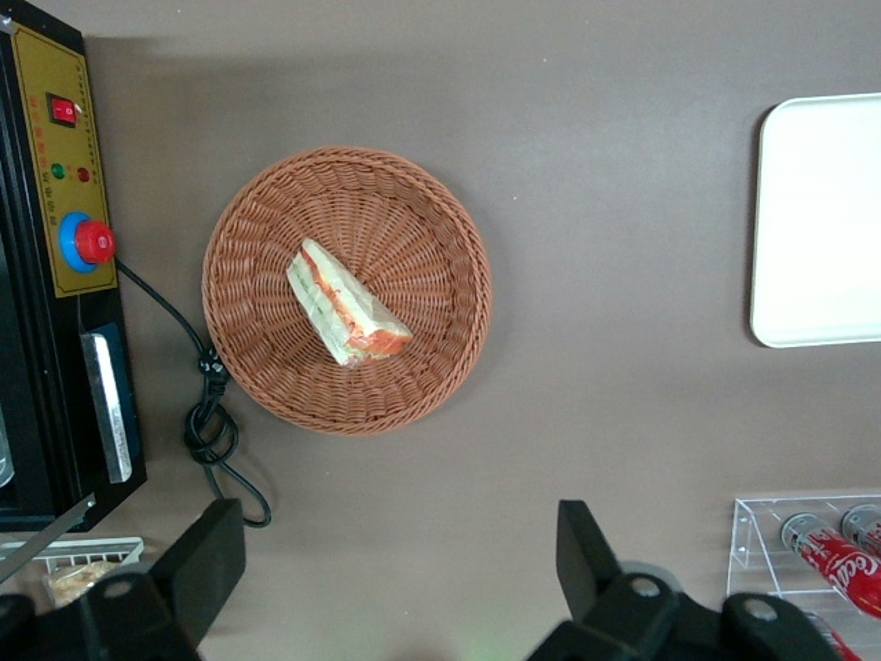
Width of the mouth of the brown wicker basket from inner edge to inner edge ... 27.4 cm
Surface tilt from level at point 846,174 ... 1°
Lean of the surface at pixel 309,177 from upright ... 32°
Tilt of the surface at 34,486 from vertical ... 83°
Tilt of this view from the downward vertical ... 11°
